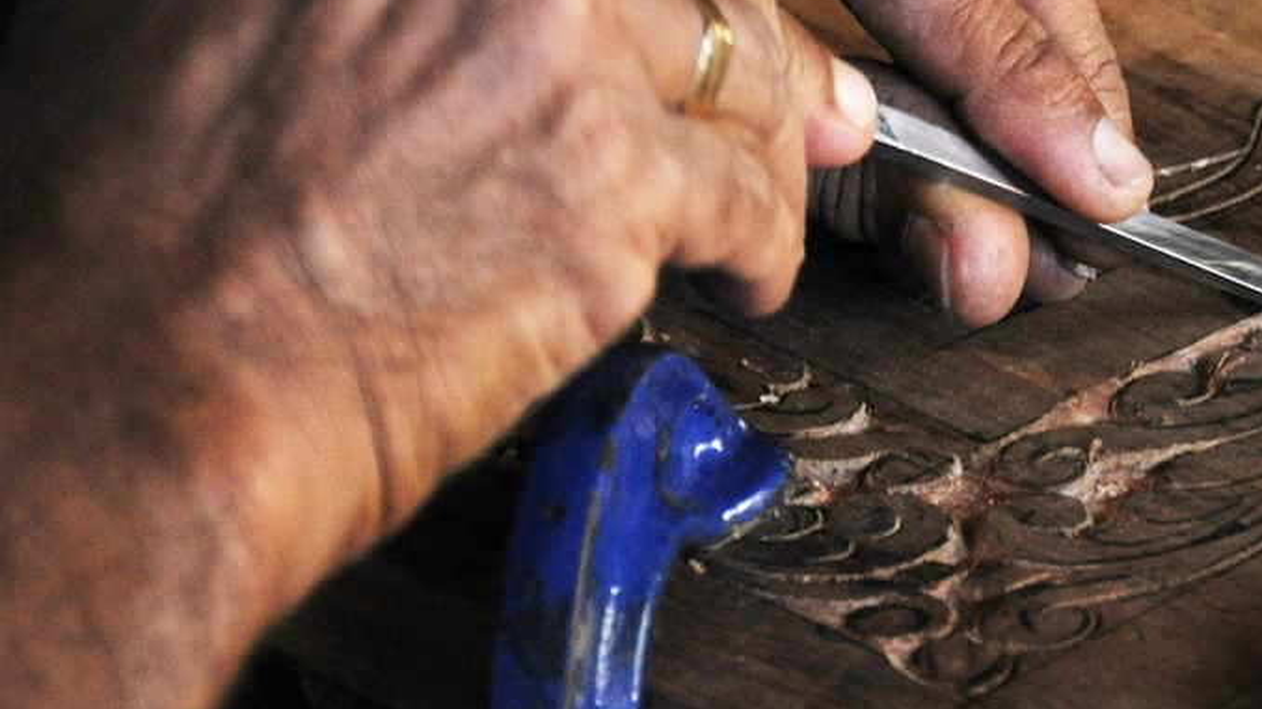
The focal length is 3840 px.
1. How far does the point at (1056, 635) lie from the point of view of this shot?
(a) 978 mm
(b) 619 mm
b
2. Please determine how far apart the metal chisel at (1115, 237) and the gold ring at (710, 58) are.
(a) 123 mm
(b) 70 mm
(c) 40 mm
a
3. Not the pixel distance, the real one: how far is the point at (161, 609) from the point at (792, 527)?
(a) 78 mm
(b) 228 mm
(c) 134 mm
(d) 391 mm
c
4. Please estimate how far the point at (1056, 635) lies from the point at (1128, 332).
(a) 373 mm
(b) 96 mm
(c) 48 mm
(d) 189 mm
b
